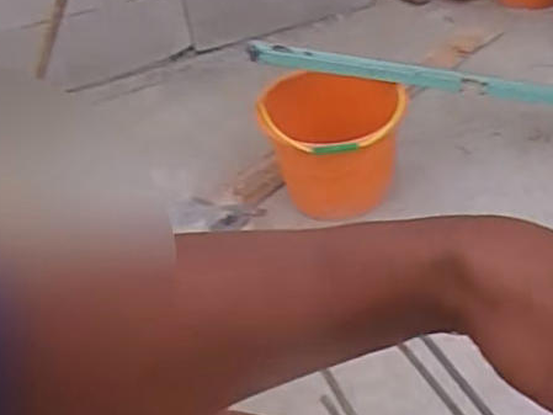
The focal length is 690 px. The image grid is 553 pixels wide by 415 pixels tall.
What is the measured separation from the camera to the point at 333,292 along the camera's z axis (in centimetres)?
26.0

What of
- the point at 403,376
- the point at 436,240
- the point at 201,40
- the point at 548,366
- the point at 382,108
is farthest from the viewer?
the point at 201,40

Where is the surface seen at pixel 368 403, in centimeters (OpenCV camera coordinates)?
(13.1, 27.6, 96.8)

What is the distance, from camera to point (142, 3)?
223.1cm

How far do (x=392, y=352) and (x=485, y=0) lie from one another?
156.4 centimetres

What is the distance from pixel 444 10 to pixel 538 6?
1.123ft

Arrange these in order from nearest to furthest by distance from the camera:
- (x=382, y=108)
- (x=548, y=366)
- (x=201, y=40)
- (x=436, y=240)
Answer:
(x=548, y=366), (x=436, y=240), (x=382, y=108), (x=201, y=40)

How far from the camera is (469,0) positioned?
2.191m

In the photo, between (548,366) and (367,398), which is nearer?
(548,366)

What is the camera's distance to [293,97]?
148.1 cm

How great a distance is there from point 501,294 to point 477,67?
2139mm

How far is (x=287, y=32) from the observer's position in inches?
99.51

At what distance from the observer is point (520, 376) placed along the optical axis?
0.225 metres

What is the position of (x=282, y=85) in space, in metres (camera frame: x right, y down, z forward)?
(0.015, -0.266, 1.492)

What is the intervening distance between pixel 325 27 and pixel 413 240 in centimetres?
240.2

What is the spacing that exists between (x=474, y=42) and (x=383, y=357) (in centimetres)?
156.9

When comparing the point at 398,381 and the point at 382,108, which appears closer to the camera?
the point at 398,381

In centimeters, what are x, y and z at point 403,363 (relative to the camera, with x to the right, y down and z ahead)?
(17.8, 21.8, 95.1)

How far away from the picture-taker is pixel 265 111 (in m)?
1.538

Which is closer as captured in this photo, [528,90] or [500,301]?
[500,301]

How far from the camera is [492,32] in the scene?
2137 millimetres

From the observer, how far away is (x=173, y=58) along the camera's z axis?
2.296 meters
